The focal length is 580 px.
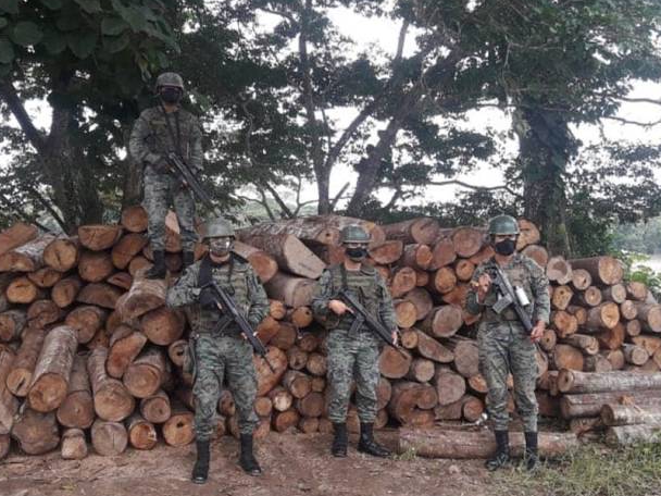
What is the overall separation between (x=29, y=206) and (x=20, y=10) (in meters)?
9.41

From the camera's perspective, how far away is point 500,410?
17.4 feet

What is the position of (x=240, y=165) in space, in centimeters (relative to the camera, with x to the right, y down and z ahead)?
(-195, -178, 1256)

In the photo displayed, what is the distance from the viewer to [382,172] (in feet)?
41.5

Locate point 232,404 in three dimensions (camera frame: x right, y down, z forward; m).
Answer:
(-0.94, 1.48, 5.49)

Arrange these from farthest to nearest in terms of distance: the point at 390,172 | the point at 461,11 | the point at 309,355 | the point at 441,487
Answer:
the point at 390,172 > the point at 461,11 > the point at 309,355 > the point at 441,487

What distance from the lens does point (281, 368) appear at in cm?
560

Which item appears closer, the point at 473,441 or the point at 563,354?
the point at 473,441

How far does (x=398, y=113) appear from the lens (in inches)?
441

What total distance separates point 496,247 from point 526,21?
4.05m

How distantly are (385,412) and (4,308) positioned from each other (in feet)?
13.3

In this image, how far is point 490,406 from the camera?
5355mm

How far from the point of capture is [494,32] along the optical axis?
8.22 meters

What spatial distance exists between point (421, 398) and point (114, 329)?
10.4 ft

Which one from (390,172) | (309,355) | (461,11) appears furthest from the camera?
(390,172)

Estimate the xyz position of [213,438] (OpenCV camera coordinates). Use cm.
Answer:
(-111, 181, 547)

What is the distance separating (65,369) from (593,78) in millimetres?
8321

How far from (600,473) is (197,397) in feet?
11.4

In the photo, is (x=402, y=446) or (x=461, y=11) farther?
(x=461, y=11)

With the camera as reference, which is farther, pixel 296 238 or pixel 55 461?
pixel 296 238

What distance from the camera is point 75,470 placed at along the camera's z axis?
468 centimetres

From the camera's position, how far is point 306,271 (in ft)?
19.1

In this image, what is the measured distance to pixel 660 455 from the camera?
215 inches
